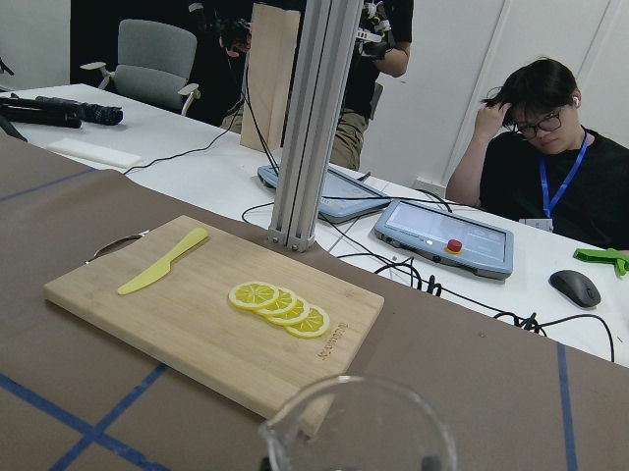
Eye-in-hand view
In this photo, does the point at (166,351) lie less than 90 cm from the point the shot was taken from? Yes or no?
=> yes
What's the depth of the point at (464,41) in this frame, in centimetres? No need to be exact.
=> Somewhere near 222 cm.
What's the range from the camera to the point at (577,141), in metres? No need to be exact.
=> Depth: 1.32 m.
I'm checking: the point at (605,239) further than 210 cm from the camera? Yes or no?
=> no
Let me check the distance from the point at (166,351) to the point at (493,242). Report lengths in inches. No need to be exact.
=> roughly 32 in
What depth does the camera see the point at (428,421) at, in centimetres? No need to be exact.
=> Maybe 44 cm.
